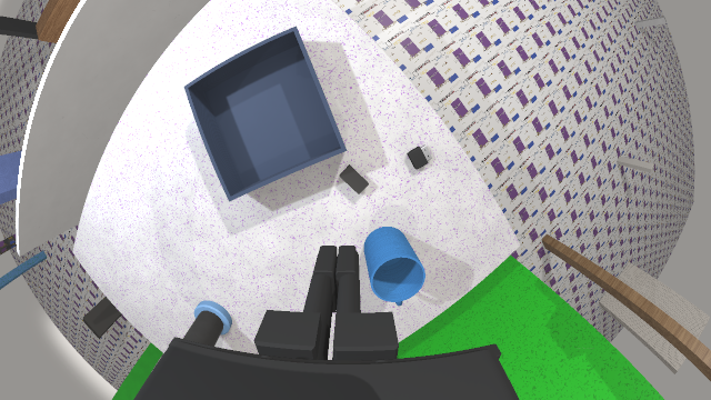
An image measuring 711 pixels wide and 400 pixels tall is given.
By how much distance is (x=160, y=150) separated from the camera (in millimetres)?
373

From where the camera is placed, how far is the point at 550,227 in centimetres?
129.7

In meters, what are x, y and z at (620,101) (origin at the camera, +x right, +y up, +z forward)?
(2.056, 0.763, 1.091)

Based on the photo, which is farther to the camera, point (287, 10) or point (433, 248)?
point (433, 248)

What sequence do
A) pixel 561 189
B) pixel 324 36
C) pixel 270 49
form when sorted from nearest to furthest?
pixel 270 49 → pixel 324 36 → pixel 561 189

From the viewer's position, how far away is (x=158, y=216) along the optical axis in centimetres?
40.5

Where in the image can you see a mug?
(396,271)

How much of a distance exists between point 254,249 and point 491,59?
51.93 inches

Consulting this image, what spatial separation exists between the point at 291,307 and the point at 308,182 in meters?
0.26

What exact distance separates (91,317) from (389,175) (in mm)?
2010

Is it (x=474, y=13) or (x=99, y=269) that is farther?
(x=474, y=13)

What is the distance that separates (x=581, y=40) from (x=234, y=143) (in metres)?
2.06

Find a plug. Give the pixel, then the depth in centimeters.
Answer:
[419, 157], 39.5 centimeters

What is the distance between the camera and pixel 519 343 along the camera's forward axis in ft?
1.41

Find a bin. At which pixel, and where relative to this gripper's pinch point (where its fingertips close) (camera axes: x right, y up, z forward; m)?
[263,115], offset (-0.136, 0.173, 0.225)

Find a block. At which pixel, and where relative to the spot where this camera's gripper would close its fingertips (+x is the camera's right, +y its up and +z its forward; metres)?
(353, 179), offset (0.007, 0.070, 0.247)

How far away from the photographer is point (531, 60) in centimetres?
102.3

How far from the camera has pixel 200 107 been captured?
322mm

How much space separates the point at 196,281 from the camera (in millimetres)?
447

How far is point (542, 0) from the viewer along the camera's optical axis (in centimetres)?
91.0

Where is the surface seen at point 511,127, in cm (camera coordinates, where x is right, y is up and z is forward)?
(81.4, 37.9, 112.0)
